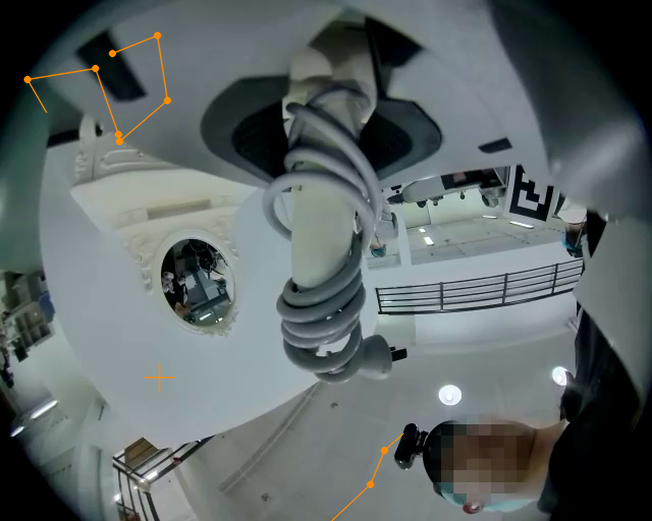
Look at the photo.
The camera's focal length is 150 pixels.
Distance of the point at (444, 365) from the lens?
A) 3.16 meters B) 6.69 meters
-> A
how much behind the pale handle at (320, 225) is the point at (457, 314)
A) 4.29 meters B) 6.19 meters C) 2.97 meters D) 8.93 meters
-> C
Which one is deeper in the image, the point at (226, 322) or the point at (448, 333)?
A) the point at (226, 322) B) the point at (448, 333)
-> B
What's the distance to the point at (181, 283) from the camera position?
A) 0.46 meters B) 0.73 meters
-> B
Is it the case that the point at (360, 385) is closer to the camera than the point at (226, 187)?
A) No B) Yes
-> A
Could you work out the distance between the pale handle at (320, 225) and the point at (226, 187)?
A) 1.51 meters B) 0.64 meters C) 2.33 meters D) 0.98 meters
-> D
